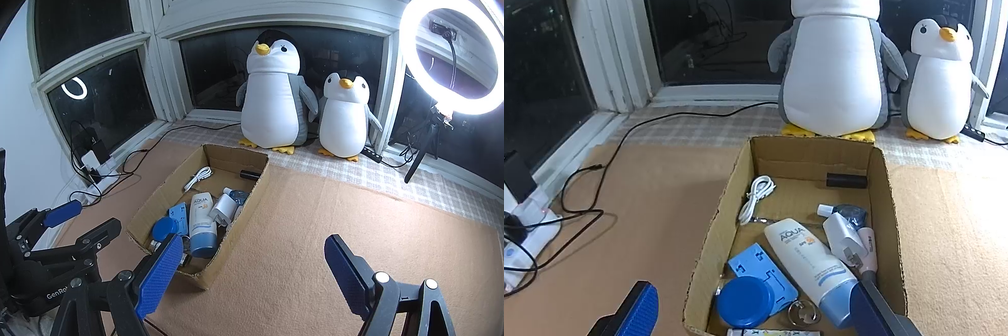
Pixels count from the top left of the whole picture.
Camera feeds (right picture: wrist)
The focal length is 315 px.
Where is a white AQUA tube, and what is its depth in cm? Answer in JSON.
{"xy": [811, 261], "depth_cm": 28.5}
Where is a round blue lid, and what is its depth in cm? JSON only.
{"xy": [745, 302], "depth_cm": 27.4}
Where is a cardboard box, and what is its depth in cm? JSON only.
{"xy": [883, 189], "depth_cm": 32.7}
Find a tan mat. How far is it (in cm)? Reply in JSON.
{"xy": [658, 220], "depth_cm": 38.8}
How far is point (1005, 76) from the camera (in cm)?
42.4
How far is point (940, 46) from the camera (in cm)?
37.2
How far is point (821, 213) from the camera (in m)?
0.352
